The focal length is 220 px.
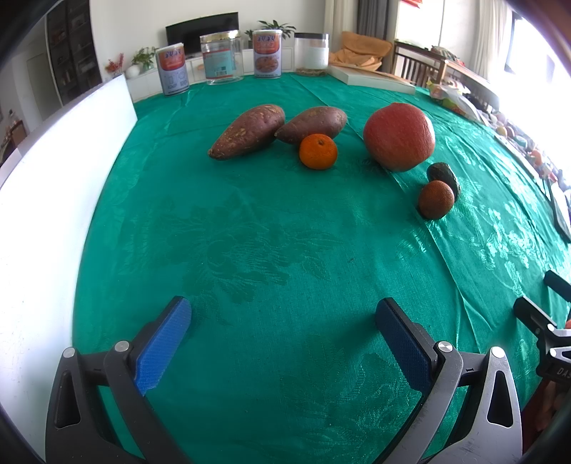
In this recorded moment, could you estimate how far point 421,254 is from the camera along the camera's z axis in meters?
0.132

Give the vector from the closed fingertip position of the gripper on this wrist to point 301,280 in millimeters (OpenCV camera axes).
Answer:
(11, -10, -7)

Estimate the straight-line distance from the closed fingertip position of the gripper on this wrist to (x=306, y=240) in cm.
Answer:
3.6

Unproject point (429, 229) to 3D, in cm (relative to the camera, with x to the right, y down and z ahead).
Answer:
(11.3, -0.5, 14.4)

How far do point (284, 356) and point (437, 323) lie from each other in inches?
3.69

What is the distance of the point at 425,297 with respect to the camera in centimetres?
11.3

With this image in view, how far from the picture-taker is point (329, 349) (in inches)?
3.93

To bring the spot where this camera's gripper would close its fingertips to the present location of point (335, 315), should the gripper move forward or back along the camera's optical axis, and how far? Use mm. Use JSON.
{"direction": "back", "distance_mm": 20}

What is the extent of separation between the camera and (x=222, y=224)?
0.483 ft

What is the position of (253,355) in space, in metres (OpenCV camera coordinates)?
(-0.015, 0.059, 0.098)

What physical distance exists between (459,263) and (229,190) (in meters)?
0.189

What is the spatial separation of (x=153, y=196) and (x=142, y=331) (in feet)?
0.433

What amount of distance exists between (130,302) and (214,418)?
8.6 cm

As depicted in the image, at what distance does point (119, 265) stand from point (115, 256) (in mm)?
12

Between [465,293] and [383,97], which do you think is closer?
[465,293]

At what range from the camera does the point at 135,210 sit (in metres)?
0.158

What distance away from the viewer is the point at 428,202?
140 mm

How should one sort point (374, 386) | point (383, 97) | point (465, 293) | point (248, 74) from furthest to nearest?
1. point (248, 74)
2. point (383, 97)
3. point (465, 293)
4. point (374, 386)

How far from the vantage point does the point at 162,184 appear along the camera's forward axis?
17.6 cm

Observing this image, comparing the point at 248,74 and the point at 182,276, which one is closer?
the point at 182,276

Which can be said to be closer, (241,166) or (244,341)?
(244,341)

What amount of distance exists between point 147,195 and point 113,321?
0.113 metres

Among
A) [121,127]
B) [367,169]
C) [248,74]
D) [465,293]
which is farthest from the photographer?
[248,74]

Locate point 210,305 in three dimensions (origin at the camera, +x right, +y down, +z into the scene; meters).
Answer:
(-0.041, 0.038, 0.114)

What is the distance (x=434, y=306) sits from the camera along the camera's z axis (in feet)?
0.358

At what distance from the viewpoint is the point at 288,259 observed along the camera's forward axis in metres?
0.131

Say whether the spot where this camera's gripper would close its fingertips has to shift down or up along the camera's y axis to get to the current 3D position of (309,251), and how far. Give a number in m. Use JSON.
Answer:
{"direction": "up", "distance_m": 0.025}
